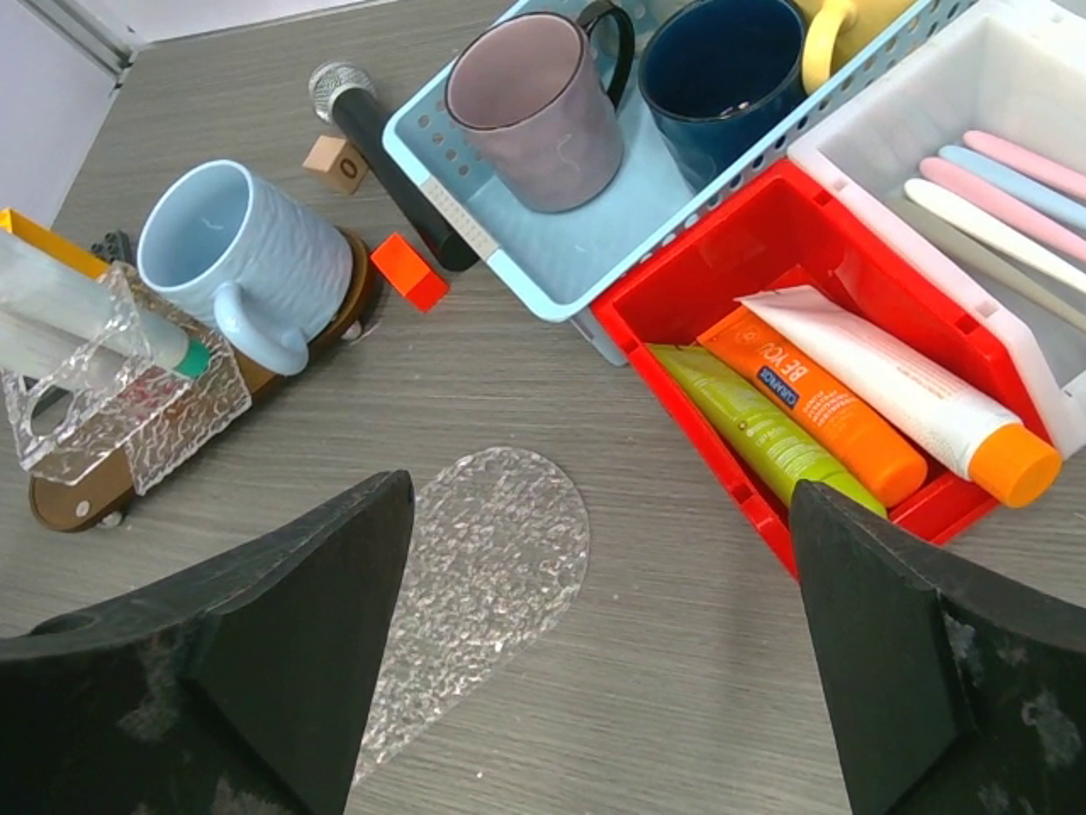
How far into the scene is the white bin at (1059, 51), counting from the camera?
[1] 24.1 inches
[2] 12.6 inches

2

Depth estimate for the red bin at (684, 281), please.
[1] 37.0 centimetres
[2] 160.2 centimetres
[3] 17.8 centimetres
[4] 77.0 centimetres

1

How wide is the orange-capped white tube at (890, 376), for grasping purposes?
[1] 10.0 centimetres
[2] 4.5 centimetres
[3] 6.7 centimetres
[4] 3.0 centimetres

4

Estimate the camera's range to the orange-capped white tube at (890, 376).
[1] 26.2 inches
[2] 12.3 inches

2

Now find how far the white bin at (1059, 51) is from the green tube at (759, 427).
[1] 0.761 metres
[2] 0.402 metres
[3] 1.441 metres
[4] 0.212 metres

4

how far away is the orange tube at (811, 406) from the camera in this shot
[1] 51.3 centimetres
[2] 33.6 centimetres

2

